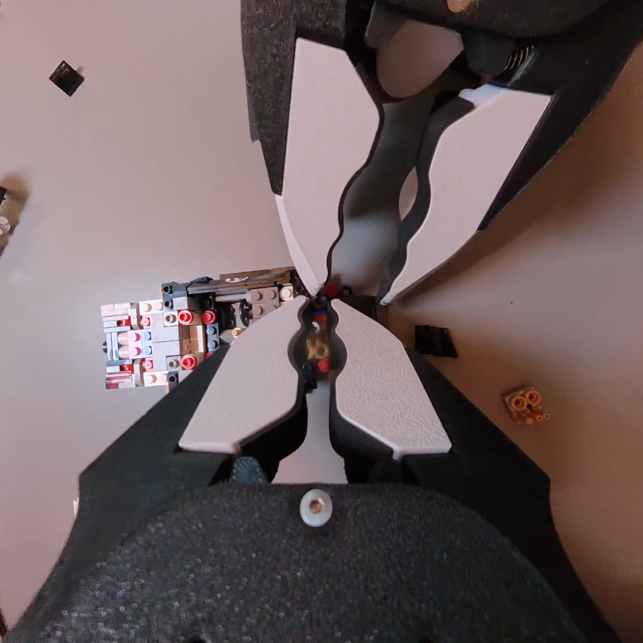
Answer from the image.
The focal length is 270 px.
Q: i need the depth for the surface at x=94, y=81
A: 0.183 m
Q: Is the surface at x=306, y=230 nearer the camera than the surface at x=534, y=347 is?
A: Yes
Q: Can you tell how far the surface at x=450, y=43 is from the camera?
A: 0.084 m
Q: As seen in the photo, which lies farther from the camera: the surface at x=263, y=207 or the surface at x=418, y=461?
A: The surface at x=263, y=207
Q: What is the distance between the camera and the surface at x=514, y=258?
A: 0.155 m
